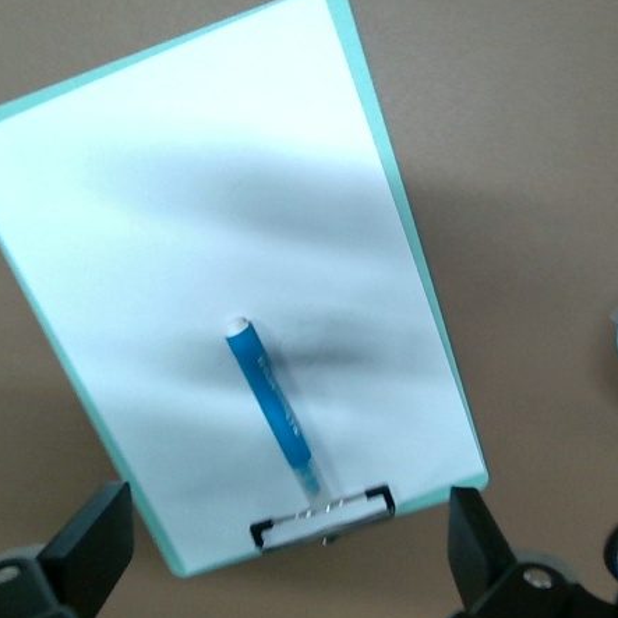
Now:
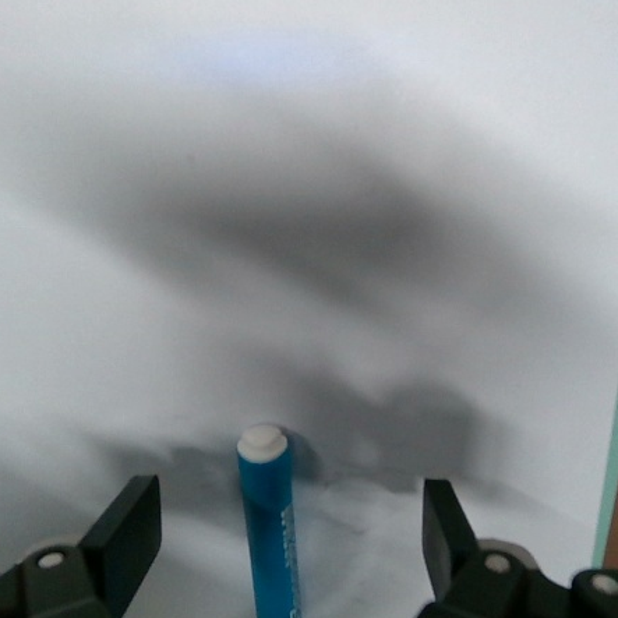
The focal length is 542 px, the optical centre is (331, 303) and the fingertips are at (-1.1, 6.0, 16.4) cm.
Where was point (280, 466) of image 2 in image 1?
[247, 336]
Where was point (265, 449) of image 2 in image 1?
[237, 330]
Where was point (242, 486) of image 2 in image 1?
[233, 352]
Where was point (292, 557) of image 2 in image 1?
[274, 382]
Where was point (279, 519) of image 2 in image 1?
[258, 364]
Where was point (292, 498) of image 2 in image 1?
[264, 352]
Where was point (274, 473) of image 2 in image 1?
[245, 340]
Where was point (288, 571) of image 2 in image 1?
[274, 391]
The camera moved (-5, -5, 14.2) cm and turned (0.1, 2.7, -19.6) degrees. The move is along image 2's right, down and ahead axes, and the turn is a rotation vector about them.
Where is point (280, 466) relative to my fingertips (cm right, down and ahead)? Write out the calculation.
Match in image 1: (247, 336)
Lens distortion: small
Without the rotation = (247, 336) rotated by (-0.1, -2.7, 19.6) degrees = (215, 303)
Parallax in y = 303 - 466 = -163 px
Pixels from centre = 303 - 303 = 0 px
Depth = (focal length * move down - pixels from centre * move ahead) / parallax = (542 * (-5) - 0 * 14.2) / (-163) = (-2710 - 0) / (-163) = -2710 / (-163) = 16.6 cm
Right of the camera = (x - centre x) * depth / focal length = (280 - 331) * 16.6 / 542 = -1.6 cm
Down from the camera = (y - centre y) * depth / focal length = (466 - 303) * 16.6 / 542 = 5.0 cm
Offset = (right, down, depth) - fingertips = (-1.6, 5.0, 16.6) - (-1.1, 6.0, 16.4) = (-0.5, -1.0, 0.2) cm
Between the fingers? yes
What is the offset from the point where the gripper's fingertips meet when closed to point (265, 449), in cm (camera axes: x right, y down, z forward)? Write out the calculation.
Match in image 1: (237, 330)
Lens distortion: small
Without the rotation = (237, 330) rotated by (-0.1, -2.7, 19.6) degrees = (207, 293)
Parallax in y = 293 - 449 = -156 px
Pixels from centre = 293 - 303 = -10 px
Depth = (focal length * move down - pixels from centre * move ahead) / parallax = (542 * (-5) - (-10) * 14.2) / (-156) = (-2710 - (-142)) / (-156) = -2568 / (-156) = 16.5 cm
Right of the camera = (x - centre x) * depth / focal length = (265 - 331) * 16.5 / 542 = -2.0 cm
Down from the camera = (y - centre y) * depth / focal length = (449 - 303) * 16.5 / 542 = 4.4 cm
Offset = (right, down, depth) - fingertips = (-2.0, 4.4, 16.5) - (-1.1, 6.0, 16.4) = (-0.9, -1.6, 0.1) cm
Between the fingers? maybe
